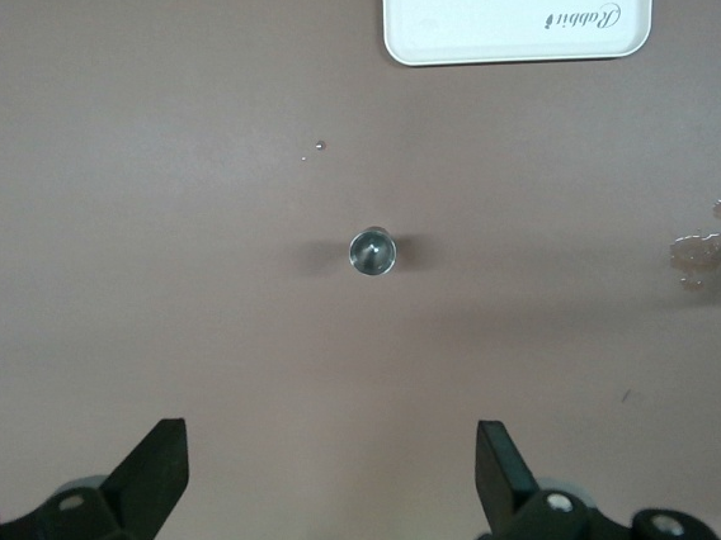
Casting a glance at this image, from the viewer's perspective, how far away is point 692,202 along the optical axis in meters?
0.60

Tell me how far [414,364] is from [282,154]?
12.41 inches

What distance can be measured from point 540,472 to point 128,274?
60.2 cm

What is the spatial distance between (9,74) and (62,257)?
0.23 m

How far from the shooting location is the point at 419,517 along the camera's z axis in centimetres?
67.5

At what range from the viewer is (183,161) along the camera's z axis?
60.9 centimetres

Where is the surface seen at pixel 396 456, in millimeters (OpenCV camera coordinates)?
(49, 251, 662)

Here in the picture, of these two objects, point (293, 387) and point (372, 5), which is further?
point (293, 387)

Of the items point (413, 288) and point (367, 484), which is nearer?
point (413, 288)

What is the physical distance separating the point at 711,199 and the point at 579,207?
161mm

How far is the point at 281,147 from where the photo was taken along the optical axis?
0.60 m

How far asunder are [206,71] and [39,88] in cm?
20.9

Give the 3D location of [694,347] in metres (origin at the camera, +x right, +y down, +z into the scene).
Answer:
(0.430, 0.100, 0.625)

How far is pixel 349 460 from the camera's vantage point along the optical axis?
2.181 feet

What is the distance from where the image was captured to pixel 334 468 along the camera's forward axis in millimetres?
667

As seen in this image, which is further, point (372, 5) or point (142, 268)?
point (142, 268)

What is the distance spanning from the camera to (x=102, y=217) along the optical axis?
0.62m

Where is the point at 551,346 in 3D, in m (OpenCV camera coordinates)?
(0.246, 0.099, 0.631)

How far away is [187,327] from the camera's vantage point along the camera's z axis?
25.30 inches

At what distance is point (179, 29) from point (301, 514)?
2.124 ft

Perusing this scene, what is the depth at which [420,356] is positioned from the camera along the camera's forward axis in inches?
25.14
